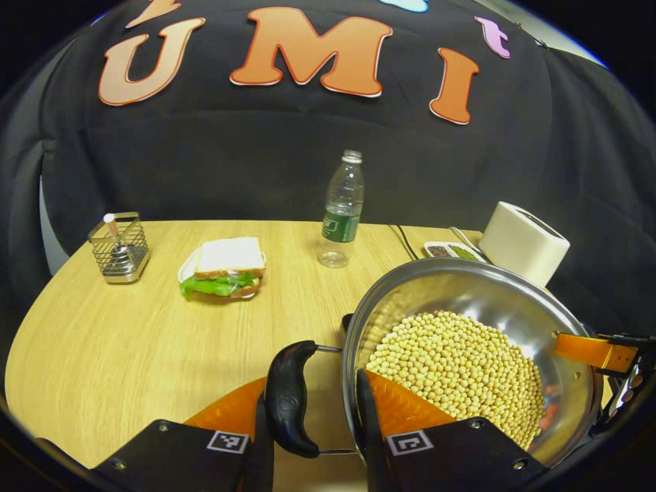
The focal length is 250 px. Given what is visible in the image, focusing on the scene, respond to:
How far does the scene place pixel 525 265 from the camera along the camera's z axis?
0.456m

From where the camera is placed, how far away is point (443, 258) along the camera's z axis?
0.749 ft

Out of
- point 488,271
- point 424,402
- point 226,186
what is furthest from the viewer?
point 226,186

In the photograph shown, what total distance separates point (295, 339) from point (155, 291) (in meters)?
0.249

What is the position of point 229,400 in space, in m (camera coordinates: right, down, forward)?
(-0.048, 0.087, 0.094)

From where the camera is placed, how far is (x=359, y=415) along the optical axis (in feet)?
0.300

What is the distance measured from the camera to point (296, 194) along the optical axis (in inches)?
25.48

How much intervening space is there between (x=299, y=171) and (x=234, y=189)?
178 millimetres

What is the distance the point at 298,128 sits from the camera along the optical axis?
547mm

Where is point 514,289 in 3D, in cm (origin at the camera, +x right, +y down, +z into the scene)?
(21.2, 5.2, 21.8)

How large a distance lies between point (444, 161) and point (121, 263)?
822mm

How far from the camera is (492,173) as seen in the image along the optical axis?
2.200 ft

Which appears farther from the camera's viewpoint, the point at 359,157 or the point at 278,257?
the point at 278,257

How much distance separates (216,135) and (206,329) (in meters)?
0.510

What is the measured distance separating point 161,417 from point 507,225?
0.781 metres

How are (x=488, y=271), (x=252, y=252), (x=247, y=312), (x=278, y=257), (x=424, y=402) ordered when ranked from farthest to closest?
(x=278, y=257) > (x=252, y=252) > (x=247, y=312) > (x=488, y=271) > (x=424, y=402)

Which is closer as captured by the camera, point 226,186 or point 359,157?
point 359,157

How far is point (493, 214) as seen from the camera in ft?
1.867

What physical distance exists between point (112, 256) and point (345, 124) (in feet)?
1.973

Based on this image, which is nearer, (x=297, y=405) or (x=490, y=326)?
(x=297, y=405)

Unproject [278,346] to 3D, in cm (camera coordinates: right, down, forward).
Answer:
(-6.2, 14.6, 29.0)

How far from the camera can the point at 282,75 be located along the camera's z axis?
456mm

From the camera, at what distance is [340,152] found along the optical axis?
1.956ft
